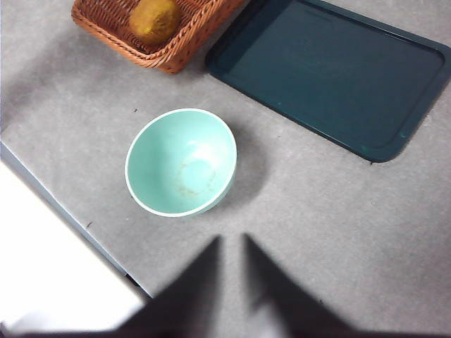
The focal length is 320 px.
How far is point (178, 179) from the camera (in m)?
0.38
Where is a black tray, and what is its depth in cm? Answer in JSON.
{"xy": [331, 74], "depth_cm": 38.2}
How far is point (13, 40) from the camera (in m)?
0.54
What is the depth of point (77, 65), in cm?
48.1
